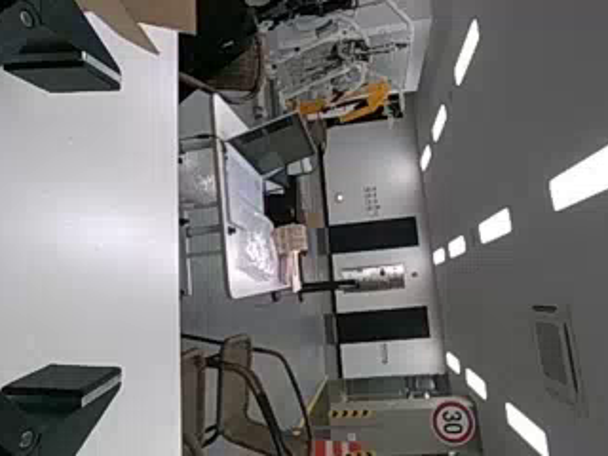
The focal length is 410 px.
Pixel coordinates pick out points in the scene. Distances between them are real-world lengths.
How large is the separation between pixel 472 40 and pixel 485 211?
223.5 cm

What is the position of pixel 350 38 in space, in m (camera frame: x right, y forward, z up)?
(0.462, 4.050, 1.873)

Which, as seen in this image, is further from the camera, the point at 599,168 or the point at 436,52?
the point at 436,52

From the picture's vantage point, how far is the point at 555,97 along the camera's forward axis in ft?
10.808

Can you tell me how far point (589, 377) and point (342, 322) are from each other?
7.176 m

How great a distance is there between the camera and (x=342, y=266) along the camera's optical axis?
10.012m

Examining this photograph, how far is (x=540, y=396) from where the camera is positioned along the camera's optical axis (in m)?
4.186

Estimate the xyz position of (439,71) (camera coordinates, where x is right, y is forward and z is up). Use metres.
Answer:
(2.389, 7.154, 2.759)

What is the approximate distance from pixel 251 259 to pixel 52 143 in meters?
0.947

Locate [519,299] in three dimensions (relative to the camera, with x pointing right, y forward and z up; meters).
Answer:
(2.415, 4.542, -0.799)

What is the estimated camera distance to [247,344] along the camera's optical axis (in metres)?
2.056

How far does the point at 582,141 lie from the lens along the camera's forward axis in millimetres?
2948

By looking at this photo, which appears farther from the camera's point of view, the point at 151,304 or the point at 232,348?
the point at 232,348

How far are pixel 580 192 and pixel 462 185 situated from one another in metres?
3.596

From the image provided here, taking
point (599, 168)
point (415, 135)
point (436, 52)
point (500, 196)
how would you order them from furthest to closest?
point (415, 135) → point (436, 52) → point (500, 196) → point (599, 168)

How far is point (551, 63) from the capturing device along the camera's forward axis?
129.47 inches

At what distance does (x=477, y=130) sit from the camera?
5.483 metres

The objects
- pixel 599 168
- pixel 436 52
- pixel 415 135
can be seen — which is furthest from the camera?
pixel 415 135

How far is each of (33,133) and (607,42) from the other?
3264 millimetres

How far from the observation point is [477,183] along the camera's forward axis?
5729 mm

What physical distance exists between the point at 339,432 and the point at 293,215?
22.655 feet

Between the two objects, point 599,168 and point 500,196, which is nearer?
point 599,168

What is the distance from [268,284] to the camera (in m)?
1.534
